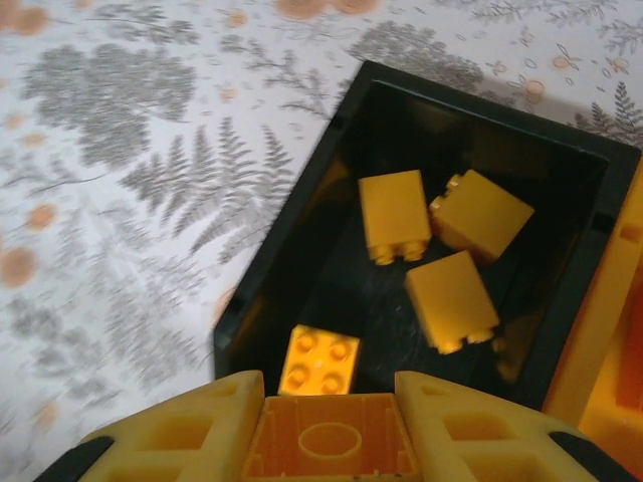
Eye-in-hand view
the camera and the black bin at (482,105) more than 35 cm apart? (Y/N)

N

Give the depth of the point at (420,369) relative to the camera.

around 21.2 cm

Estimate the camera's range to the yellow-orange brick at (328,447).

around 8.1 cm

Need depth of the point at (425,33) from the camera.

around 26.8 cm

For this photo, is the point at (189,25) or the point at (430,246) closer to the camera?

the point at (430,246)

